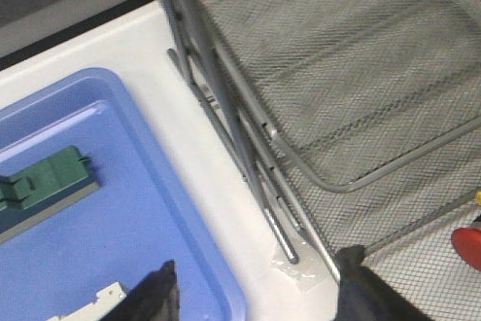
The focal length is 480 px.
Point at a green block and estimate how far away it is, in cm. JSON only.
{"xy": [8, 204], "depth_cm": 43.1}
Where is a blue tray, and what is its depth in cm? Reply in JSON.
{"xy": [140, 222], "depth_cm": 46.1}
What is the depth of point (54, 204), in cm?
46.0
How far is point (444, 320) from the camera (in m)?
0.404
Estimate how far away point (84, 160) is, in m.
0.464
